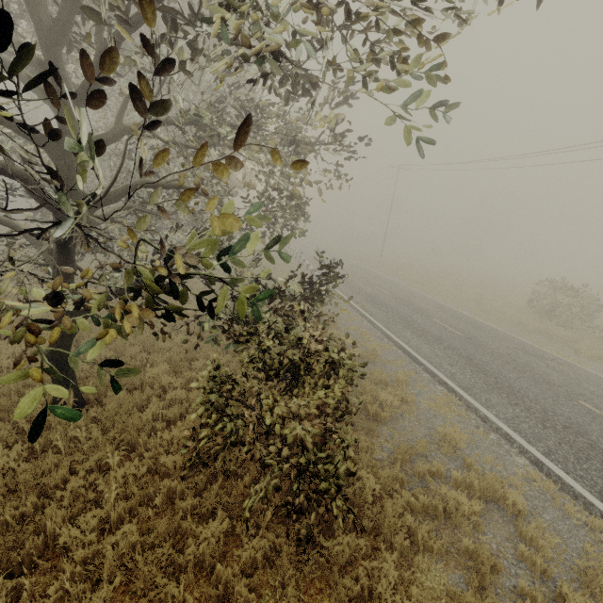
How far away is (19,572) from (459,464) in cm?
761

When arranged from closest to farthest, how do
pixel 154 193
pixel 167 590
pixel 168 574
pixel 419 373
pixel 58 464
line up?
pixel 154 193 < pixel 167 590 < pixel 168 574 < pixel 58 464 < pixel 419 373

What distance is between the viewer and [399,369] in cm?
1063

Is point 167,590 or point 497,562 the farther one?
point 497,562

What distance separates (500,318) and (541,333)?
6.92 feet

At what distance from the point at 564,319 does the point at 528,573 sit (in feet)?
58.3

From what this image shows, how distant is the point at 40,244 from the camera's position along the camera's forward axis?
6.16m

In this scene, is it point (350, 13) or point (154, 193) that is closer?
point (154, 193)

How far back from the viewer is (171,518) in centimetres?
483

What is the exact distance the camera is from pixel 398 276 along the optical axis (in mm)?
30781

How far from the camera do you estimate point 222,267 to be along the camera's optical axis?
2281mm

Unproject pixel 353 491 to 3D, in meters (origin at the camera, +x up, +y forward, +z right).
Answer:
(-3.54, 5.62, 0.98)

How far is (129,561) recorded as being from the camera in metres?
3.96

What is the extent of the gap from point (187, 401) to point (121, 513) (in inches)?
124

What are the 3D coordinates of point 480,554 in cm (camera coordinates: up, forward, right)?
(-366, 436, 258)

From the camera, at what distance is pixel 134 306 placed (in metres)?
1.94

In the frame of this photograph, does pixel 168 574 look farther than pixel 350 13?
Yes

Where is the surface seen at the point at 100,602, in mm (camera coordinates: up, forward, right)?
(-3360, 3365, -2245)

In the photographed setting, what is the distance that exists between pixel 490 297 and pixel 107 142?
26.8 m

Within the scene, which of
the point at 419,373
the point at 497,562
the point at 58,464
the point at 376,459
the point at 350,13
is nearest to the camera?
the point at 350,13

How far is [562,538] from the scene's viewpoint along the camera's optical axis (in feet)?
17.0

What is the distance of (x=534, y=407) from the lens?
8.77 m

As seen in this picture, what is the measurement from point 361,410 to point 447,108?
23.7 ft
